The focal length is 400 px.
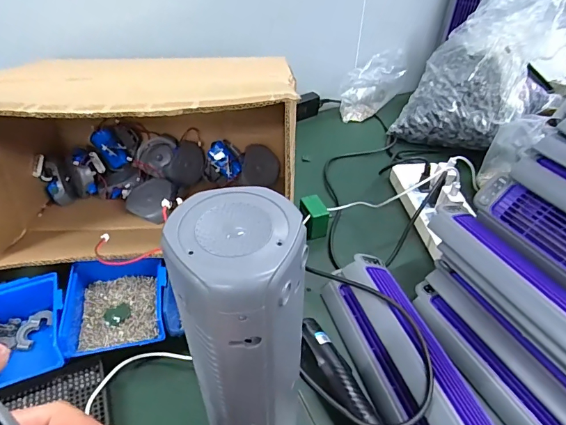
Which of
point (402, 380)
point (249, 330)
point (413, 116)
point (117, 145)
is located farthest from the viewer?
point (413, 116)

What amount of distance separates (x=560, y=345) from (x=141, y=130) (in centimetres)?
69.3

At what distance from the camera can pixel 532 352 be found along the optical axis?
1.522ft

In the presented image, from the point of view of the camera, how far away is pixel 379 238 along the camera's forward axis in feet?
2.246

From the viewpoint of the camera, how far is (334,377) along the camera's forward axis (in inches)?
17.76

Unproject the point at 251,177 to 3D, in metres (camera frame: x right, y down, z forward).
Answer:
(-0.056, -0.063, 0.712)

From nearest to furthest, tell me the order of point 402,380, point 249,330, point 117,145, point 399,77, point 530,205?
1. point 249,330
2. point 402,380
3. point 530,205
4. point 117,145
5. point 399,77

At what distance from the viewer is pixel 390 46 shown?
3.395ft

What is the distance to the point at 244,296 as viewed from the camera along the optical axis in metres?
0.201

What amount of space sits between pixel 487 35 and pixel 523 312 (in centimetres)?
62.2

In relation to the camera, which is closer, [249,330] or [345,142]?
[249,330]

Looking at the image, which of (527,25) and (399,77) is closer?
(527,25)

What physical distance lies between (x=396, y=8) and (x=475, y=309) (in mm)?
786

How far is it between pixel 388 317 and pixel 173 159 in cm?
45.8

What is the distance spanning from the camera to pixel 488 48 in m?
0.801

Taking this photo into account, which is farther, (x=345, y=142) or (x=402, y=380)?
(x=345, y=142)

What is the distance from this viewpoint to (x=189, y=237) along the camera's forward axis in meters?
0.219

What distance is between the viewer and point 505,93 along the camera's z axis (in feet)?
2.554

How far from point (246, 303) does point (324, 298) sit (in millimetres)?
381

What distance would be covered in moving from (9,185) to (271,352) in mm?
541

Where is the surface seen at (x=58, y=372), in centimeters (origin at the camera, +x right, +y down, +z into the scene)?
(-26.9, 19.1, 47.2)

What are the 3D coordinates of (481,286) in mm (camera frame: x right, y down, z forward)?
(254, 95, 515)

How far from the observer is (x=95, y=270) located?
1.787ft
